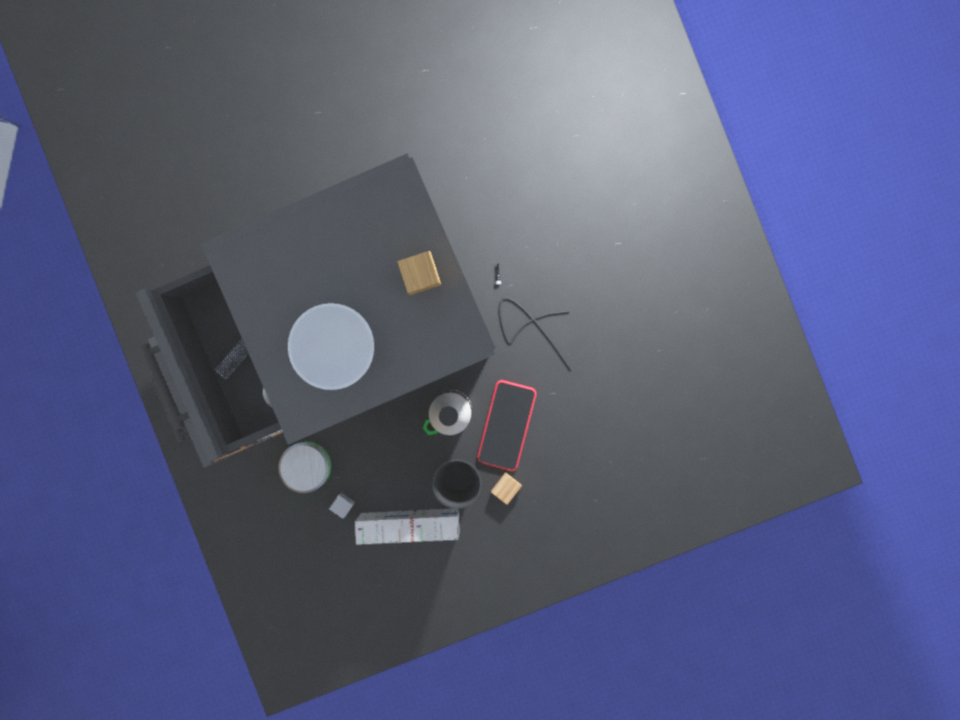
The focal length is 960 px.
Planning a pinch grasp: is the phone narrower than the 0.2 meters finger gap?
Answer: yes
Tell me the distance from the viewpoint to the block at (x=506, y=488).
Answer: Roughly 1.64 meters from the viewpoint.
What's the span of the phone along its longest direction?
Answer: Around 0.14 meters, longest side.
Estimate the camera's range to the can.
Answer: Around 1.63 meters.
